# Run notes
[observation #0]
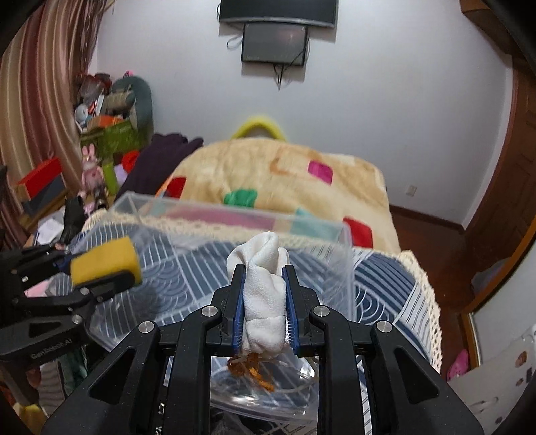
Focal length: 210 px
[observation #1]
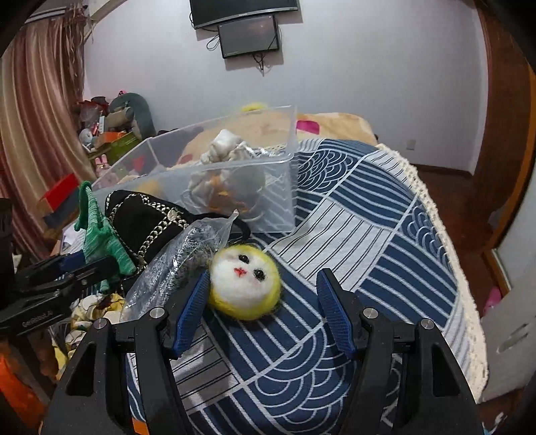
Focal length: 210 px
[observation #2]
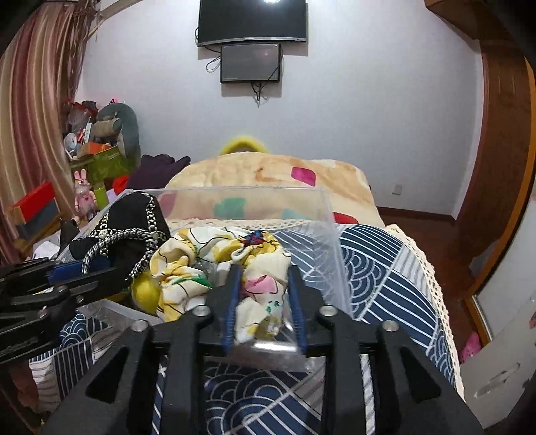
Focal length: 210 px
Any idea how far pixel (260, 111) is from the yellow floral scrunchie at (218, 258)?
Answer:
140.8 cm
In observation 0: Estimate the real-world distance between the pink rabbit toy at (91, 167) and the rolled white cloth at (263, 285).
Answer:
108.3 cm
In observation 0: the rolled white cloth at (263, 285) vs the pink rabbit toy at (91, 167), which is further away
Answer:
the pink rabbit toy
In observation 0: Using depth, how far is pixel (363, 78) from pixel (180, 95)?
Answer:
129.9 cm
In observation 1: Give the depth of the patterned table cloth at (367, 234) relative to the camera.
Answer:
14.9 cm
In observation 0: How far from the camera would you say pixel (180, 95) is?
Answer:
126.2 cm
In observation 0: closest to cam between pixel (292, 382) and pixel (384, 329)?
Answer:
pixel (384, 329)
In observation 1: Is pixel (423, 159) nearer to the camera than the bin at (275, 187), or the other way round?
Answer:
the bin at (275, 187)
